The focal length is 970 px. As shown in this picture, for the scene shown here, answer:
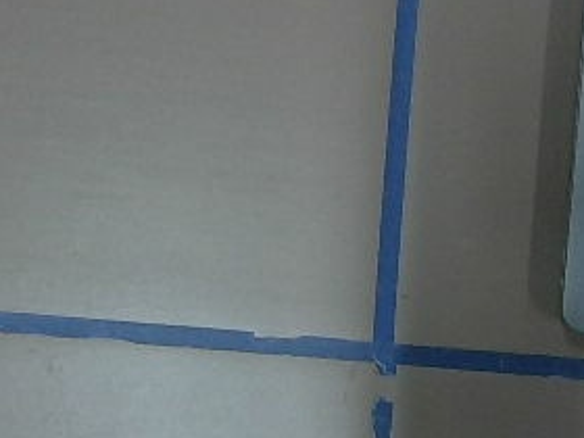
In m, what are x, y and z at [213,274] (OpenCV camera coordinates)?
(-0.038, 0.027, 0.470)

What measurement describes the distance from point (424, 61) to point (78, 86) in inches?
6.57

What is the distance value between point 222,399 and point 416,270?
113 millimetres

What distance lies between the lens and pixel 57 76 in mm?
470

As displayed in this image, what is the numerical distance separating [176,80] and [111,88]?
0.104 ft

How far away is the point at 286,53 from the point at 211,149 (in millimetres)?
59

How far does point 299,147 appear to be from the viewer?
463mm

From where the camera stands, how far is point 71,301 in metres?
0.48

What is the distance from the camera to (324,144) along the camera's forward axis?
1.515 feet

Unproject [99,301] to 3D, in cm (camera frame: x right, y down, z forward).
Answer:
(-9.3, 4.0, 47.6)

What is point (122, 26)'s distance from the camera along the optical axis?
466mm

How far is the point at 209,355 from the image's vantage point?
18.62 inches

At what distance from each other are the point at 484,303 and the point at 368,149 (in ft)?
0.30

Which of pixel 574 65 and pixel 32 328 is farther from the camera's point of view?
pixel 32 328

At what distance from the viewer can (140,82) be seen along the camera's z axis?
0.47 metres

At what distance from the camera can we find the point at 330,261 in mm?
465

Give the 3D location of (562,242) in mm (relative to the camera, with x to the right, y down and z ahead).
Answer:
(128, 11, 455)

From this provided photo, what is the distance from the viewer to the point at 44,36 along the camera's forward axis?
0.47m

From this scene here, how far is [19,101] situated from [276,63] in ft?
0.41
